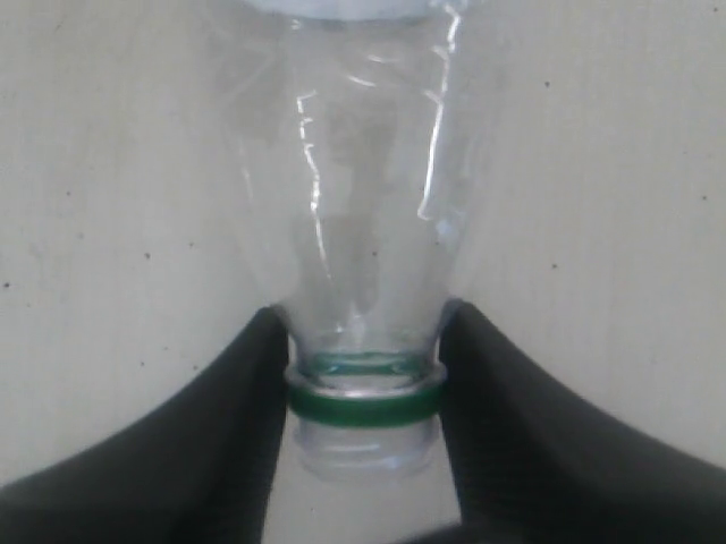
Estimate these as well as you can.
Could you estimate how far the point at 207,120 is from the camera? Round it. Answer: 6 inches.
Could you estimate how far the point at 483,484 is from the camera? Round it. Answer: 4 inches.
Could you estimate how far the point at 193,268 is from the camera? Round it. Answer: 6 inches.
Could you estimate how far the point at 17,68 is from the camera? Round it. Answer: 6 inches.
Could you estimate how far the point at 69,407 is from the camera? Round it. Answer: 6 inches.
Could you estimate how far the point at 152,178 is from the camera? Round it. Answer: 6 inches.
